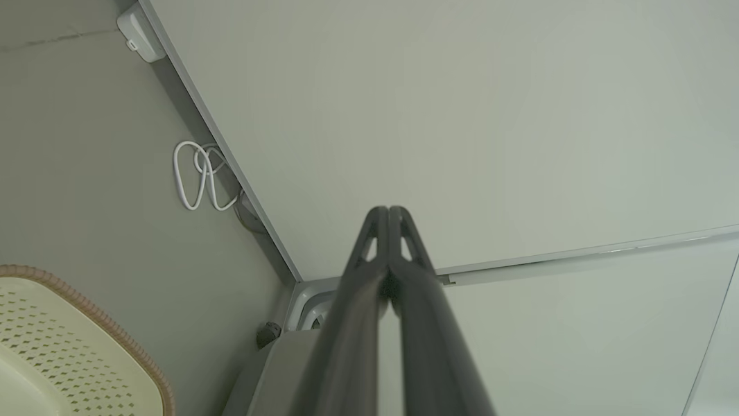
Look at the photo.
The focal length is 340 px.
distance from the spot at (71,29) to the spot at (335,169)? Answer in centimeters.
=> Roughly 50.7 cm.
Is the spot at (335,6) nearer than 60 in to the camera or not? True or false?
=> True.
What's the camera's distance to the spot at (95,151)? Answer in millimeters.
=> Roughly 565 mm.
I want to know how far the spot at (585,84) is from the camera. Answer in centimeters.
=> Roughly 59.6 cm.
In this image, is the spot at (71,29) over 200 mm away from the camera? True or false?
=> True.
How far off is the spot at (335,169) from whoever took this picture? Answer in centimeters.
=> Roughly 77.5 cm.
